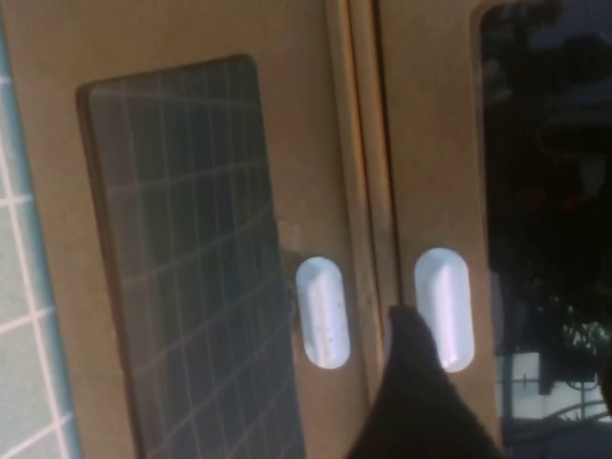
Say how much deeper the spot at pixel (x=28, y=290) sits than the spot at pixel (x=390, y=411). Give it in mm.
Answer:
approximately 158 mm
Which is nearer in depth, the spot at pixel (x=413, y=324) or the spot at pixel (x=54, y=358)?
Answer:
the spot at pixel (x=413, y=324)
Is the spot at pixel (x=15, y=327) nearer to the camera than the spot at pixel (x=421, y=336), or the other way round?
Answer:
the spot at pixel (x=421, y=336)
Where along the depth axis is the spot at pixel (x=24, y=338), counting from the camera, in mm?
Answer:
approximately 225 mm
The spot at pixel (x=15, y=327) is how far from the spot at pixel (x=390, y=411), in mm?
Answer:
approximately 193 mm
